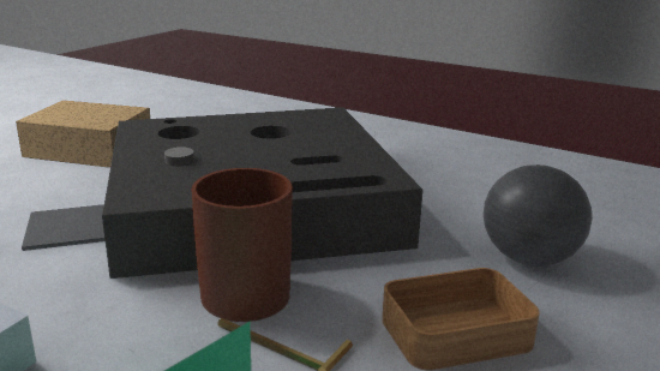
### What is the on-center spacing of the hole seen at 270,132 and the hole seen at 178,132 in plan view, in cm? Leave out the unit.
7.9

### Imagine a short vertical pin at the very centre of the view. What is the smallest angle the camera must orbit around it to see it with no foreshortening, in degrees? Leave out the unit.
24

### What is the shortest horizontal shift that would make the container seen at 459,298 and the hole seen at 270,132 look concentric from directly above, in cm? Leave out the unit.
24.2

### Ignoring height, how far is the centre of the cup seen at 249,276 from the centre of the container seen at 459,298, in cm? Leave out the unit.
12.7

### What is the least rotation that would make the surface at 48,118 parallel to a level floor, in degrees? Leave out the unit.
1

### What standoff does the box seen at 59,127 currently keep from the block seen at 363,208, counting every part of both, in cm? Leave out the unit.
0.7

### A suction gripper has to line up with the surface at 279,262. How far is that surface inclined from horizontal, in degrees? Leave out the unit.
89

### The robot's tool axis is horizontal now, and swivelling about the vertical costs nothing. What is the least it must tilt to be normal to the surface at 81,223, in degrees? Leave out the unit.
90

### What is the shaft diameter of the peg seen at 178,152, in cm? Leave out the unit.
2.2

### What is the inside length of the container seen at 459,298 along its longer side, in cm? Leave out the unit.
7.0

